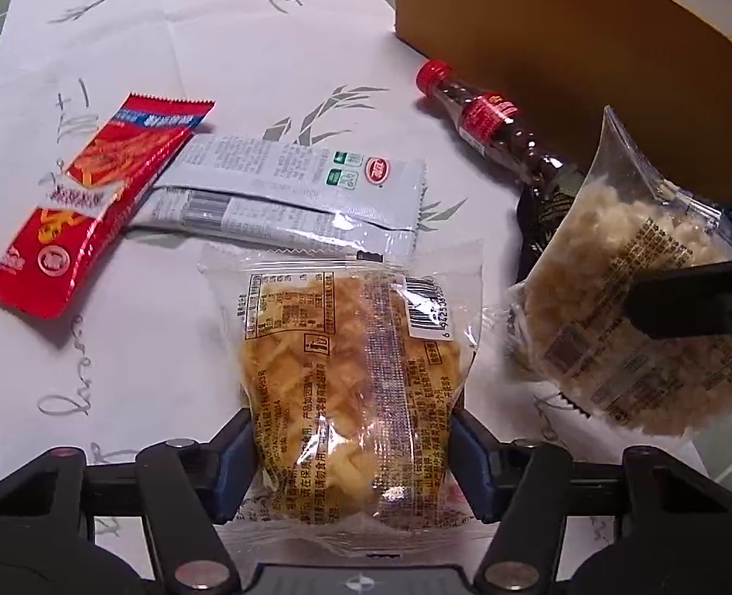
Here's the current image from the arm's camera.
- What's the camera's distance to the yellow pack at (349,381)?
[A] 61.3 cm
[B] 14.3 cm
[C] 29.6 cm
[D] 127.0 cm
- B
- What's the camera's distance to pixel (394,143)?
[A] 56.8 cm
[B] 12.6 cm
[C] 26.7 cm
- C
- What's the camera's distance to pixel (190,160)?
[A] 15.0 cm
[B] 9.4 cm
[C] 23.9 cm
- C
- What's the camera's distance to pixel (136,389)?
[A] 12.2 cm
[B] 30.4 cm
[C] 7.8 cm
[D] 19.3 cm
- D
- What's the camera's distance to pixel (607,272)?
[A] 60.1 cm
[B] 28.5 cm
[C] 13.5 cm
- C
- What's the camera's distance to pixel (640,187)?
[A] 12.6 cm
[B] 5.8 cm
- A
